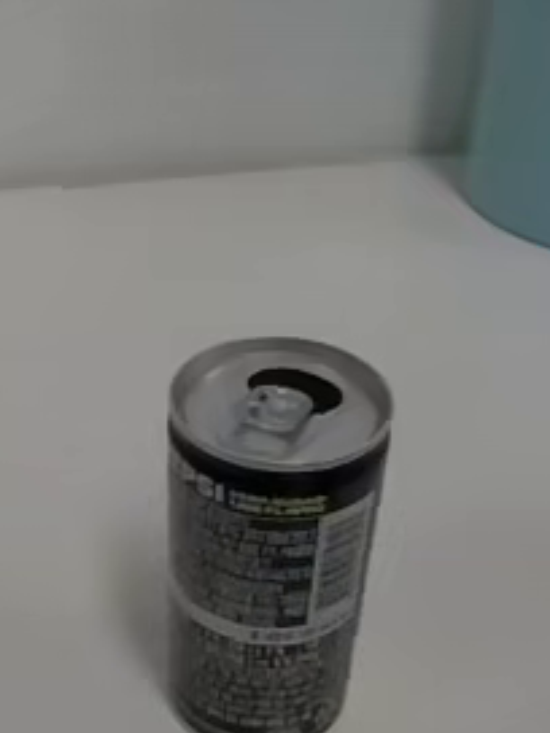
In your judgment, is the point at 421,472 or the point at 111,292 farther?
the point at 111,292

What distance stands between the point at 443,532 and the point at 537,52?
0.273 m

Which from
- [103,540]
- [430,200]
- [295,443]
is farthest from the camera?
[430,200]

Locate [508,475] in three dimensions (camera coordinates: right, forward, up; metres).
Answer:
(0.083, 0.386, -0.040)

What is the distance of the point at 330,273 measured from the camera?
0.524 m

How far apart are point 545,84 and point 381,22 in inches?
4.39

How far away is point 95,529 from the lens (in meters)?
0.348

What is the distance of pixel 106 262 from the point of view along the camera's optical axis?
0.523m

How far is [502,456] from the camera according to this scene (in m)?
0.396

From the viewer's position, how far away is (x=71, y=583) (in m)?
0.324

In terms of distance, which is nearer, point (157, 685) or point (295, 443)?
point (295, 443)

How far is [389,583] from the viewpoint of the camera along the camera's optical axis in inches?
13.06

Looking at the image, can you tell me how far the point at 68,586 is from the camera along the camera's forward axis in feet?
1.060

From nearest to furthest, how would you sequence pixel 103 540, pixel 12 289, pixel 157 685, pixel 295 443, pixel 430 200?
pixel 295 443 < pixel 157 685 < pixel 103 540 < pixel 12 289 < pixel 430 200

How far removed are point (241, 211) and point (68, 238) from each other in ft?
0.311

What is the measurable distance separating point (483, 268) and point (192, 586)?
0.324 metres

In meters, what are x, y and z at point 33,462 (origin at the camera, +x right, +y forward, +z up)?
(-0.088, 0.381, -0.035)

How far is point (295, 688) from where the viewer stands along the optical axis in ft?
0.859

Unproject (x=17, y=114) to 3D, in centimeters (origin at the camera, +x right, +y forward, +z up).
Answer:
(-13.8, 57.7, 13.3)

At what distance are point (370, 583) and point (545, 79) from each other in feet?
0.973

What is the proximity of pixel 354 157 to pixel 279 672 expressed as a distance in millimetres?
430

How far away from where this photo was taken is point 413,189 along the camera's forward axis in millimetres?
611

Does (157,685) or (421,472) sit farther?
(421,472)
